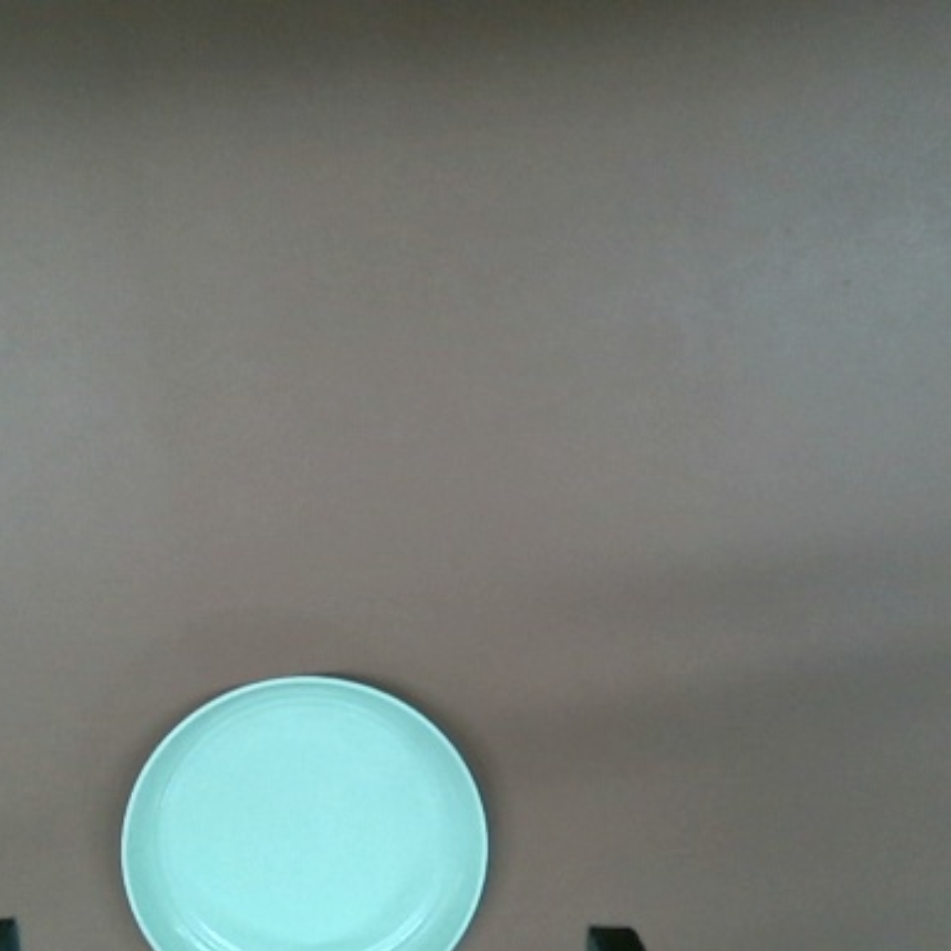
<question>In the approach direction, what's the distance between the fingertips and the green plate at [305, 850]?
(A) 364 millimetres
(B) 1711 millimetres
(C) 789 millimetres
(D) 3710 millimetres</question>
<answer>A</answer>
<question>The green plate sideways from the fingers: how far?
(A) left 25 millimetres
(B) right 25 millimetres</question>
<answer>A</answer>
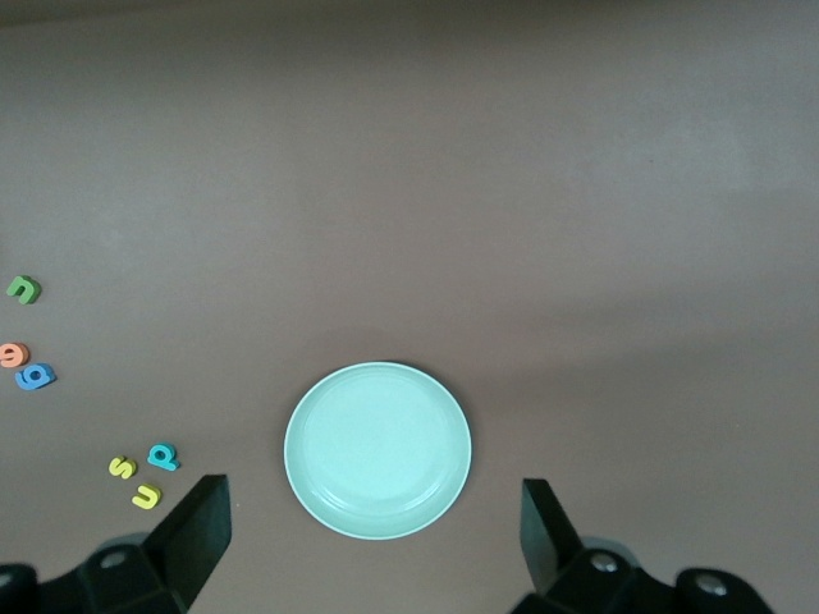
<question>In the approach direction, what's the distance between the fingertips and the green plate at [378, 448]?
(A) 367 millimetres
(B) 1051 millimetres
(C) 217 millimetres
(D) 621 millimetres</question>
<answer>A</answer>
<question>The green plate sideways from the fingers: how far?
(A) left 24 millimetres
(B) right 24 millimetres</question>
<answer>A</answer>
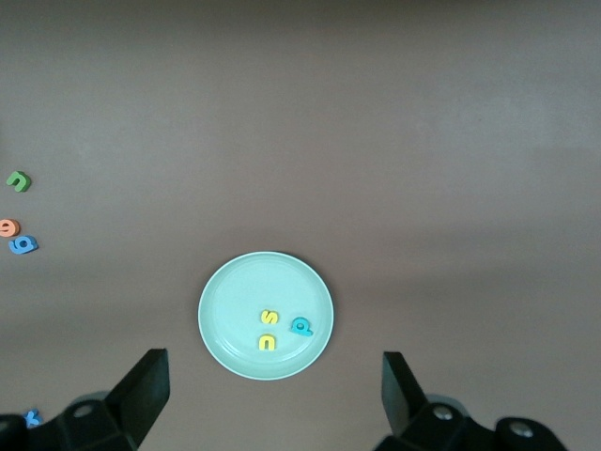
<question>In the approach direction, what's the distance between the fingertips and the green plate at [265, 314]?
(A) 613 millimetres
(B) 375 millimetres</question>
<answer>B</answer>
<question>The green plate at [265, 314] sideways from the fingers: how far?
(A) right 42 millimetres
(B) left 42 millimetres</question>
<answer>B</answer>
